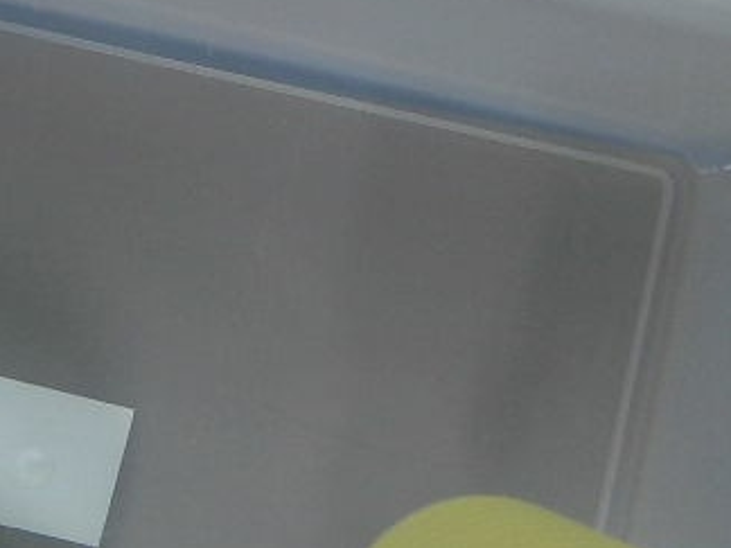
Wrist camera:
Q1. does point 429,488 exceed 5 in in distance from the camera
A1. Yep

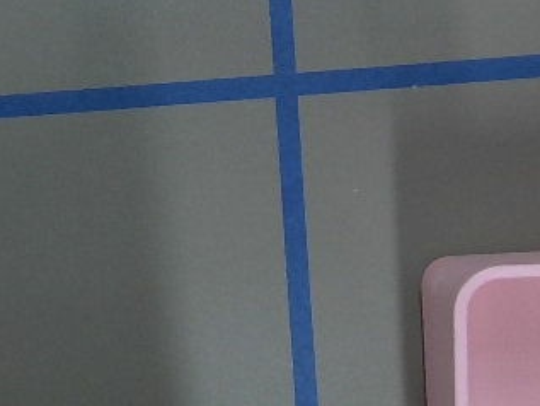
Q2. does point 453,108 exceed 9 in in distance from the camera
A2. Yep

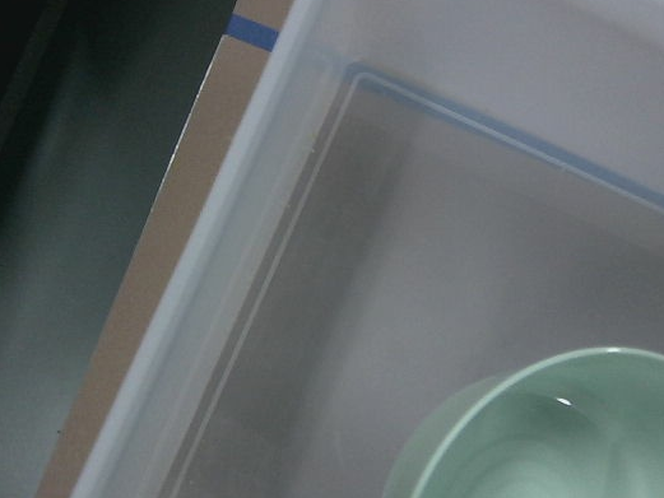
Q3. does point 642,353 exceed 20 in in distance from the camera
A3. Nope

